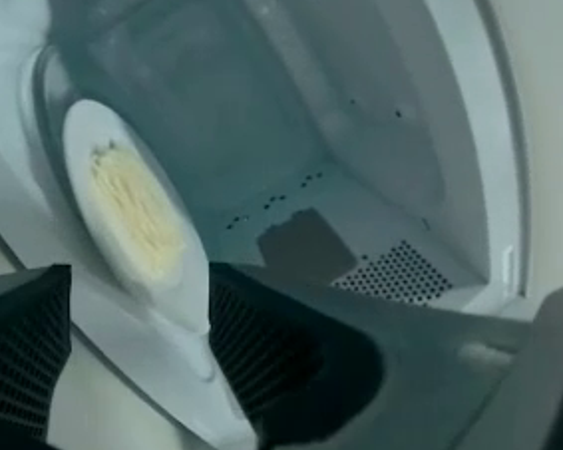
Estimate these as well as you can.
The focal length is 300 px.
How far away does the spot at column 14, row 28 sit from the point where this was shot (centimetres)?
9.7 centimeters.
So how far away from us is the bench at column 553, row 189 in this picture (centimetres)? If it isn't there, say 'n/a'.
n/a
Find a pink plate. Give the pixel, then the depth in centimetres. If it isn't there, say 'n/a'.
n/a
Do you have the round white plate in sight? Reply YES or NO.
YES.
Along the viewing direction, how far away is the spot at column 28, row 343 (centimetres)?
6.7 centimeters.
